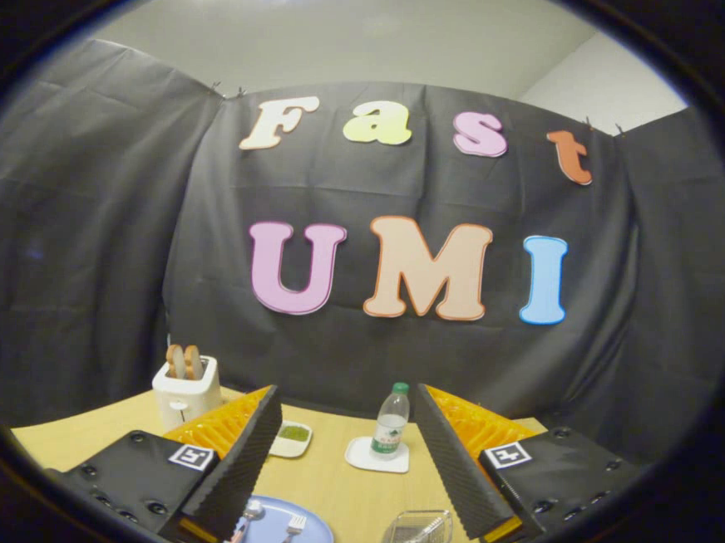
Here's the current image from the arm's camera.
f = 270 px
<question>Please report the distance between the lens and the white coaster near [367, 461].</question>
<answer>444 millimeters from the camera.</answer>
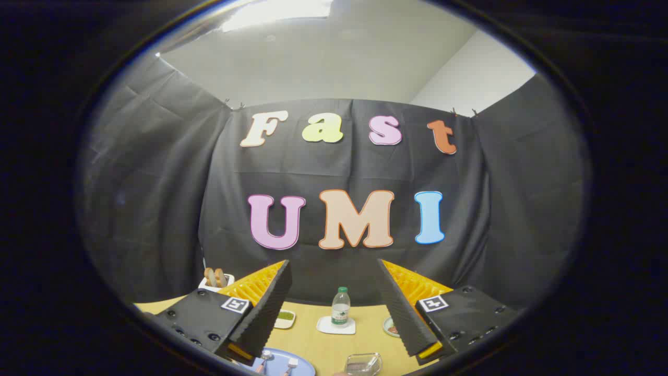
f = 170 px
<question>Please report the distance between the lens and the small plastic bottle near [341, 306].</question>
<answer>444 millimeters from the camera.</answer>
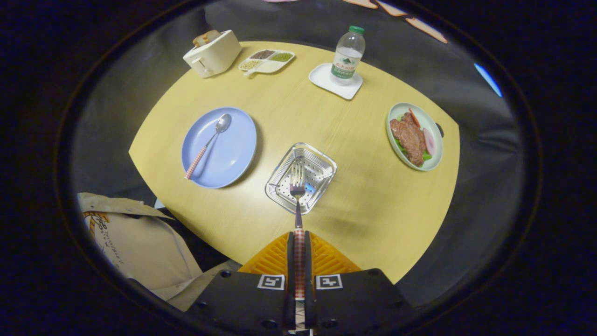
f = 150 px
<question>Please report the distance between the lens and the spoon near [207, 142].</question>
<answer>315 millimeters from the camera.</answer>
